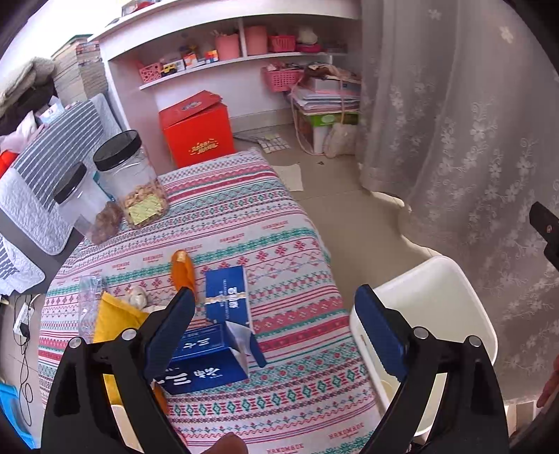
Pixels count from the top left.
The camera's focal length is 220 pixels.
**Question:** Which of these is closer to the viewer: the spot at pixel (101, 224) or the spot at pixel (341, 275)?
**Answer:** the spot at pixel (101, 224)

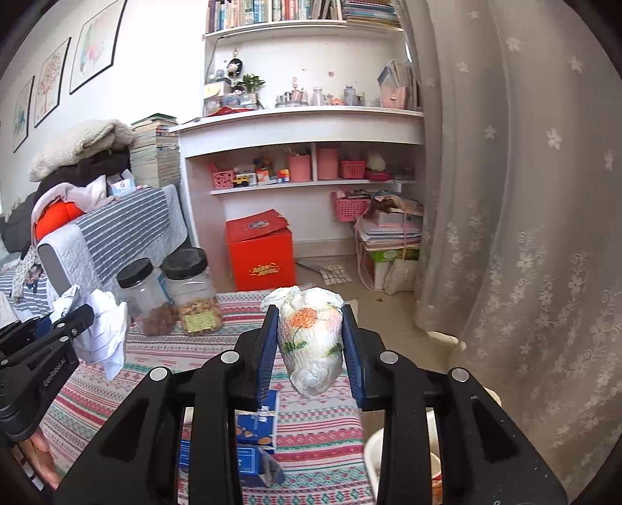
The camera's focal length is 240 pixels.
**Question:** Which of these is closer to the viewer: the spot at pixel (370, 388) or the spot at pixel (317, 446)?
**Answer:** the spot at pixel (370, 388)

